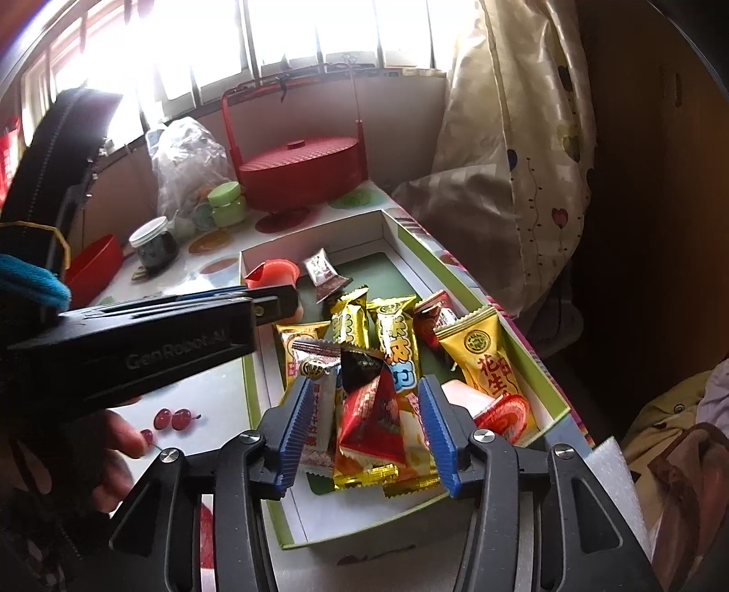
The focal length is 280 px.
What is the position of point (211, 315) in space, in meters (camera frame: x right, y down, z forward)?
(-0.044, 0.002, 0.072)

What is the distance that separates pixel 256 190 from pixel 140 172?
378mm

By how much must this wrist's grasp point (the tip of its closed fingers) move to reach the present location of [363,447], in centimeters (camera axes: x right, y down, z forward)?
(-0.1, 2.0, -2.5)

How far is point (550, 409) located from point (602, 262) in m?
0.664

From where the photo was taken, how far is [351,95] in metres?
0.483

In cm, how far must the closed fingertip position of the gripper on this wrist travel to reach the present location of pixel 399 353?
3.6

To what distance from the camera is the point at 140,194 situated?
461mm

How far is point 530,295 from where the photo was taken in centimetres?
46.0

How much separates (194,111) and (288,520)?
2.295 ft

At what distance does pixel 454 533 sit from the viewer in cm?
10.1

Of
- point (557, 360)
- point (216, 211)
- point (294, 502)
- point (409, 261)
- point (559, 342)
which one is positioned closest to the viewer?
point (294, 502)

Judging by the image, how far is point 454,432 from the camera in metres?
0.079

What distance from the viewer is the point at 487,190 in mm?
478

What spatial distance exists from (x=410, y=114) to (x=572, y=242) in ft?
1.508

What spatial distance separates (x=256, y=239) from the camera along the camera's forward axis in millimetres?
340

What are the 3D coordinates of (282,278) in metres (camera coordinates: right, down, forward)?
(-0.060, -0.023, 0.202)

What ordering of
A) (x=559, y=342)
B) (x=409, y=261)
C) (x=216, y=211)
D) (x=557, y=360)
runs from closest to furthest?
1. (x=409, y=261)
2. (x=216, y=211)
3. (x=559, y=342)
4. (x=557, y=360)

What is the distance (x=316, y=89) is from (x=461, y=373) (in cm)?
60.9

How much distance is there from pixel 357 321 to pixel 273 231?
0.769 feet

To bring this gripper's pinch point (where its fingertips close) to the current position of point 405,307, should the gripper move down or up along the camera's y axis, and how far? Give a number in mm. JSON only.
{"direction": "up", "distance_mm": 38}

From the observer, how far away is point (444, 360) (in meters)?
0.167

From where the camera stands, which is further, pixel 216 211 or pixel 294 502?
pixel 216 211

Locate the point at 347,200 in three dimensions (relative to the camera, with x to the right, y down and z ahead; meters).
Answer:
(-0.024, -0.164, 0.397)

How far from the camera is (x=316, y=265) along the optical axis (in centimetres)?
23.7

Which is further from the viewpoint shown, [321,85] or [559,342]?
[559,342]

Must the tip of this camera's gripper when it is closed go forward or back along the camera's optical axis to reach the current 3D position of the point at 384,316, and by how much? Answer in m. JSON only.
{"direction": "forward", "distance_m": 0.050}
